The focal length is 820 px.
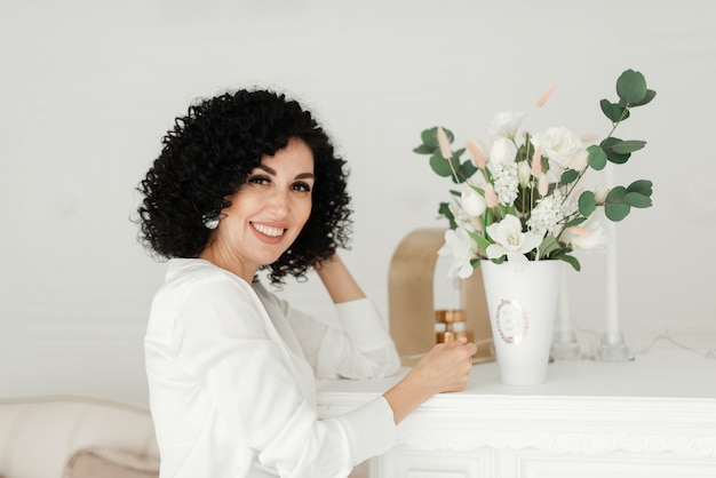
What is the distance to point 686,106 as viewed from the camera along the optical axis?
3092 millimetres

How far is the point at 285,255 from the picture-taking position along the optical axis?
6.66ft

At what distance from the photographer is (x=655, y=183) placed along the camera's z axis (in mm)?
3119

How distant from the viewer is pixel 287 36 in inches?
136

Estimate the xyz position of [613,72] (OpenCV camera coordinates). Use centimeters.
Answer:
(98, -64, 313)

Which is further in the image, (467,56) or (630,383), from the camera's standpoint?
(467,56)

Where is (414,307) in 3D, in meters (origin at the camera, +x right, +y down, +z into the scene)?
(0.14, 0.17, 2.04)

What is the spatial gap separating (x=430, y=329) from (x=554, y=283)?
1.62 ft

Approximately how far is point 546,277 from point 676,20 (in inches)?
75.9

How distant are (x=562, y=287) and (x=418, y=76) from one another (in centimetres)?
159

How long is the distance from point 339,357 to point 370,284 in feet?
4.87

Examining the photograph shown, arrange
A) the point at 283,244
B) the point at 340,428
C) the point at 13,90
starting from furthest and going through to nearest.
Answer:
the point at 13,90 > the point at 283,244 > the point at 340,428

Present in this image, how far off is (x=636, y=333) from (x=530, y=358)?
1699mm

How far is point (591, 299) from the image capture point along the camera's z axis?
3225 mm

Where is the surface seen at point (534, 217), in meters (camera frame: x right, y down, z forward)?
(0.34, -0.04, 1.57)

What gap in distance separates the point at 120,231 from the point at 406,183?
51.2 inches

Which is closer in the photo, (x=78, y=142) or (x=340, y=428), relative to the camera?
(x=340, y=428)

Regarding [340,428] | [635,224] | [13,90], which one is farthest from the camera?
[13,90]

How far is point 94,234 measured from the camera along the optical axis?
366cm

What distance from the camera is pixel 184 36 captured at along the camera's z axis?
358 centimetres

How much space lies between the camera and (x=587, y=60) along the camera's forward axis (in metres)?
3.17

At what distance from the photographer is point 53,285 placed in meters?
3.69

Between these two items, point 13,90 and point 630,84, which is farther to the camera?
point 13,90
